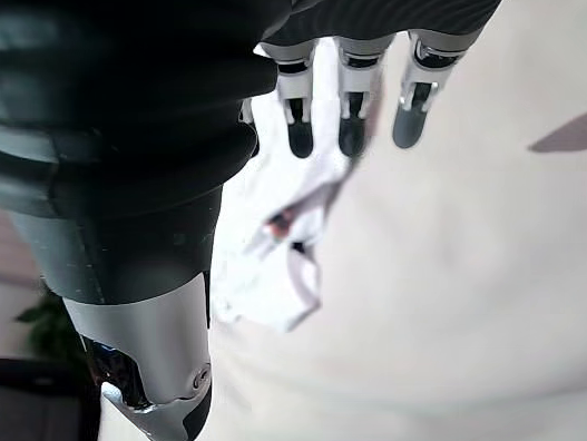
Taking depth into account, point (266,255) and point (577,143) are two hundred seventy-four millimetres apart.
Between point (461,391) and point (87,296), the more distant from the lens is point (461,391).
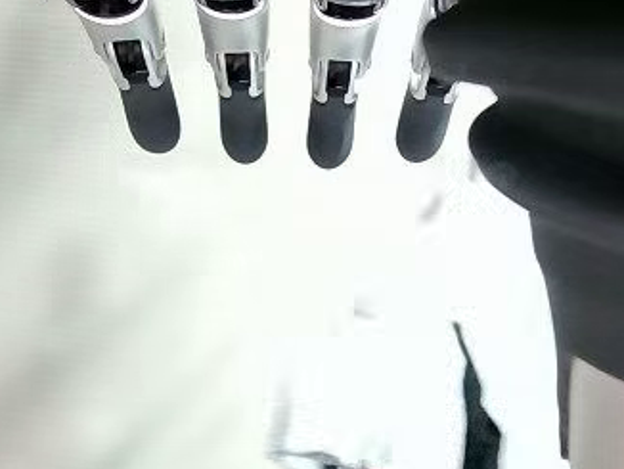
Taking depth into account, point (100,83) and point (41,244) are ninety-five millimetres apart.
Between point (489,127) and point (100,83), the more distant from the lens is point (100,83).
